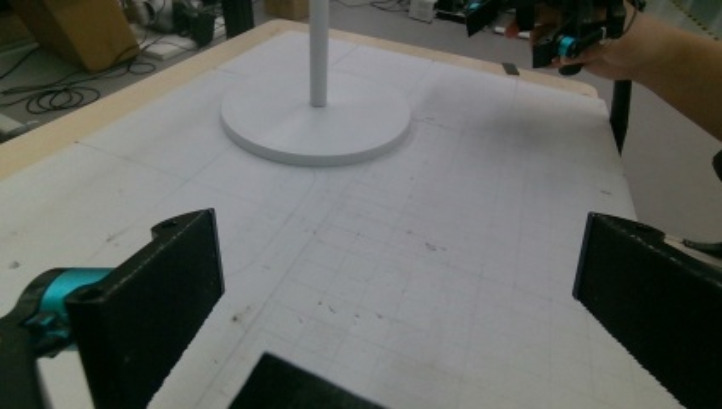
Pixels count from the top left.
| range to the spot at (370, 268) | 26.2 cm. |
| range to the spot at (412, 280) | 25.7 cm. |
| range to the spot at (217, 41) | 219.8 cm. |
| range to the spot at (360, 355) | 21.3 cm. |
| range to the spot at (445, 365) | 21.3 cm. |
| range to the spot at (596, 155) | 40.0 cm. |
